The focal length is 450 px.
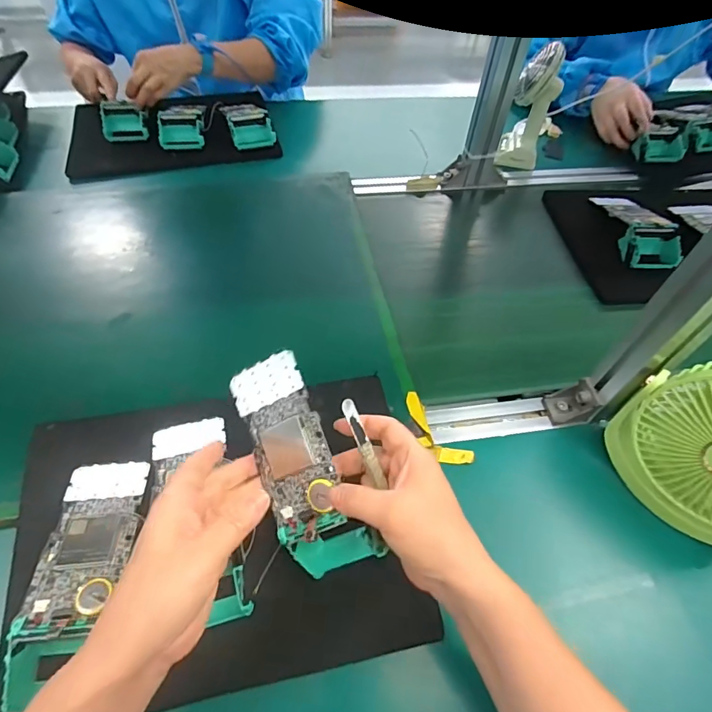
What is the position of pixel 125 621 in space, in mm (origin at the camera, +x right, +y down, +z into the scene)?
(-123, 142, 239)

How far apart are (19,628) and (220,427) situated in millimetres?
201

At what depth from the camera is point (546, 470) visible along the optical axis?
1.750 feet

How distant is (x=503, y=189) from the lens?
30.69 inches

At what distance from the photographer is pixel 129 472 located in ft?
1.336

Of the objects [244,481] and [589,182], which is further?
[589,182]

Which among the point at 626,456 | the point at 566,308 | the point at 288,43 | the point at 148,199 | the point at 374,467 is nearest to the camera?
the point at 374,467

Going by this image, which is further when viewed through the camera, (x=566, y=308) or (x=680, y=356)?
(x=566, y=308)

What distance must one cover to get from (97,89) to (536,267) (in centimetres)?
83.6

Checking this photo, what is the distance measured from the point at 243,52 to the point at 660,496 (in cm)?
94.9

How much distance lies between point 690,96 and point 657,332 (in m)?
0.959

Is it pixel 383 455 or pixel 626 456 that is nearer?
pixel 383 455

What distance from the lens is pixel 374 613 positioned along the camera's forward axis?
1.273 ft

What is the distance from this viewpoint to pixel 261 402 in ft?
1.195

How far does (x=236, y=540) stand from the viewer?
10.99 inches

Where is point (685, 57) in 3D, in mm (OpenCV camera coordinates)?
(768, -695, 1041)

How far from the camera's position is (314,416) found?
34.4cm

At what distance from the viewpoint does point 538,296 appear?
68.0 cm

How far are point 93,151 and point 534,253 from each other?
2.494ft

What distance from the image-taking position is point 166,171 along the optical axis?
30.25 inches

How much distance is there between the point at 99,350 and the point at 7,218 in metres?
0.293

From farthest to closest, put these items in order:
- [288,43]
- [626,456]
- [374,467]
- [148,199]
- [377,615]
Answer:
[288,43], [148,199], [626,456], [377,615], [374,467]

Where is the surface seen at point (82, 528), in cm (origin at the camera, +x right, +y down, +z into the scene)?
(-22.7, 14.3, 37.1)
